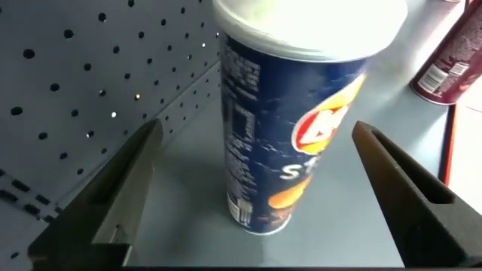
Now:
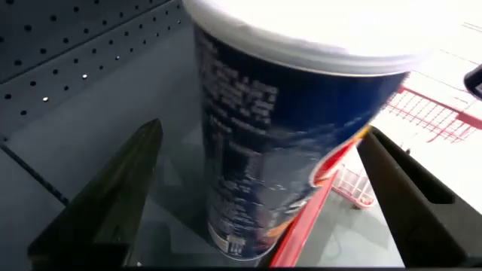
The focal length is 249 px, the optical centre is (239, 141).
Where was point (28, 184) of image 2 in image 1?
out of view
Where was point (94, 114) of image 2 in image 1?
[170, 186]
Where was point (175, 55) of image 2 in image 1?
hidden
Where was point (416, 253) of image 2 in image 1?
on the gripper
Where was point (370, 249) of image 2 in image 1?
out of view
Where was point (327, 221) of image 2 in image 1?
out of view
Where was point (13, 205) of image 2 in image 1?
out of view
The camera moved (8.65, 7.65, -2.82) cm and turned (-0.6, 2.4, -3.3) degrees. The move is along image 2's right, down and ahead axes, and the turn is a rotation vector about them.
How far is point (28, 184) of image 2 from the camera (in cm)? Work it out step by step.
Match in image 1: out of view, so can't triangulate
Estimated depth ≈ 25.0 cm
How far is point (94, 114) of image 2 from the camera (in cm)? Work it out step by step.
Match in image 1: (170, 186)
Lens distortion: small
With the camera's turn undone = (170, 186) rotated by (0.6, -2.4, 3.3) degrees = (156, 179)
Shift in y = 179 - 114 = 65 px
Pixels from centre = 179 - 141 = 38 px
Depth = (focal length × move down - pixels from centre × move ahead) / shift = (249 × 7.65 - 38 × (-2.82)) / 65 = (1904.85 - (-107.16)) / 65 = 2012.01 / 65 = 31.0 cm
